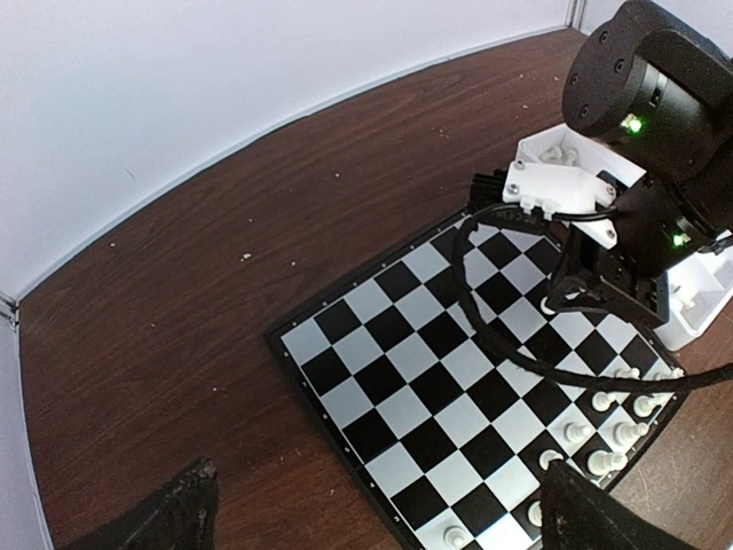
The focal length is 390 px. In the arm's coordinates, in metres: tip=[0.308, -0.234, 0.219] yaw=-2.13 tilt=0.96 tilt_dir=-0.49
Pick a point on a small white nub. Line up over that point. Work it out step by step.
Small white nub: at (530, 516)
Going straight down, the gripper lands at: (404, 489)
Offset right in the picture ≈ 0.093 m
Offset up in the picture ≈ -0.027 m
Picture right, in the arm's axes = (cos(yaw), sin(yaw)) = (cos(-2.13), sin(-2.13)) = (-0.531, -0.848)
Picture up, in the arm's axes = (-sin(yaw), cos(yaw)) = (0.848, -0.531)
Move = offset right × picture right + offset up × picture up = 0.093 × (-0.531, -0.848) + (-0.027) × (0.848, -0.531) = (-0.072, -0.065) m
Goal = tip + move = (0.308, -0.234) + (-0.072, -0.065) = (0.236, -0.299) m
Distance to move = √((-0.072)² + (-0.065)²) = 0.097 m
Already lined up (within 0.02 m)? 0.097 ≥ 0.02, so no
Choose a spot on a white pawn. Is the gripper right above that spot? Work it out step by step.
White pawn: at (601, 463)
Going straight down, the gripper lands at: (404, 489)
Offset right in the picture ≈ 0.154 m
Offset up in the picture ≈ 0.005 m
Picture right, in the arm's axes = (cos(yaw), sin(yaw)) = (cos(-2.13), sin(-2.13)) = (-0.531, -0.848)
Picture up, in the arm's axes = (-sin(yaw), cos(yaw)) = (0.848, -0.531)
Move = offset right × picture right + offset up × picture up = 0.154 × (-0.531, -0.848) + 0.005 × (0.848, -0.531) = (-0.078, -0.133) m
Goal = tip + move = (0.308, -0.234) + (-0.078, -0.133) = (0.230, -0.367) m
Distance to move = √((-0.078)² + (-0.133)²) = 0.154 m
Lined up (within 0.02 m)? 0.154 ≥ 0.02, so no
